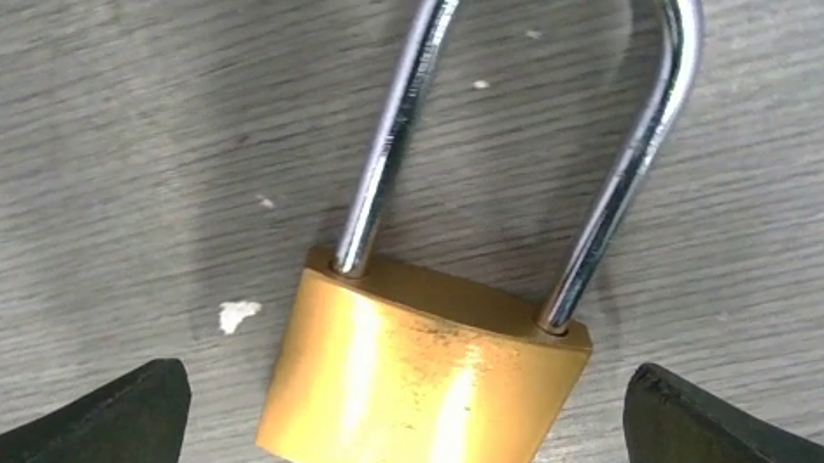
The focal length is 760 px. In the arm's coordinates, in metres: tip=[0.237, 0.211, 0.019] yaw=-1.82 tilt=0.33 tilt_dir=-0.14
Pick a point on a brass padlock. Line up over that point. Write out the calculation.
Brass padlock: pixel (425, 376)
Going straight down, the gripper lands at: (398, 380)
Error right in the image: about 0.006 m
Error up in the image: about 0.006 m
Image right, in the arm's axes = (cos(yaw), sin(yaw)) = (cos(-1.82), sin(-1.82)) = (-0.247, -0.969)
Image up, in the arm's axes = (-sin(yaw), cos(yaw)) = (0.969, -0.247)
Move = error right * image right + error up * image up = 0.006 * (-0.247, -0.969) + 0.006 * (0.969, -0.247) = (0.004, -0.007) m
Goal = tip + move = (0.237, 0.211) + (0.004, -0.007) = (0.241, 0.204) m
Distance to move = sqrt(0.004^2 + (-0.007)^2) = 0.008 m
Lined up to begin with (within 0.02 m)? 0.008 < 0.02, so yes
